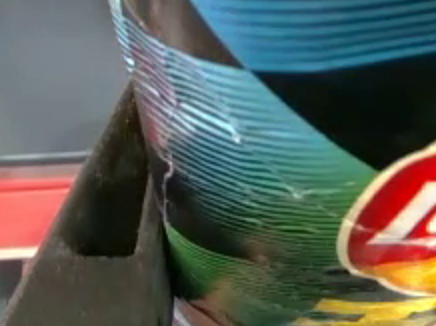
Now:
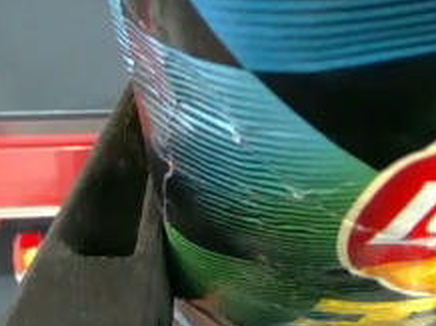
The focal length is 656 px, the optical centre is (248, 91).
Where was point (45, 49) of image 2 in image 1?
[48, 91]
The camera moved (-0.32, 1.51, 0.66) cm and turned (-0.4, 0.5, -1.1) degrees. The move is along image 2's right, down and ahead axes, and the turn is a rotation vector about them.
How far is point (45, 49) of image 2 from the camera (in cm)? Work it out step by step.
In image 1: (48, 91)
Lens distortion: small
With the camera's turn undone = (48, 91) rotated by (0.4, -0.5, 1.1) degrees = (42, 83)
Shift in y = 83 - 49 = 34 px
Pixels from centre = 83 - 91 = -8 px
Depth = (focal length * move down - pixels from centre * move ahead) / shift = (656 * 1.51 - (-8) * 0.66) / 34 = (990.56 - (-5.28)) / 34 = 995.84 / 34 = 29.3 cm
